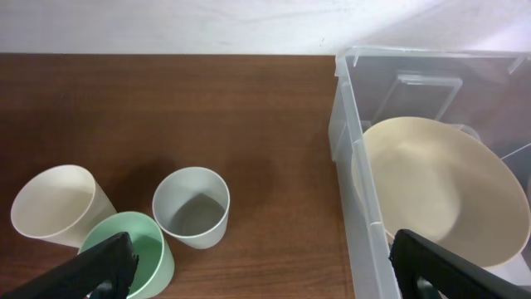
The left/right gap between the gripper fingers and the pale green cup seen at (158, 273) measures 10 cm to the left.
The straight-line distance between the gripper tips and the container seen at (461, 88) is 42 cm.
Relative to where the jaws point in the wrist view, the pale green cup seen at (158, 273) is 13 cm down.
Projected onto the approach axis, the distance from the fingertips to the pale green cup seen at (158, 273) comes to 10 cm.
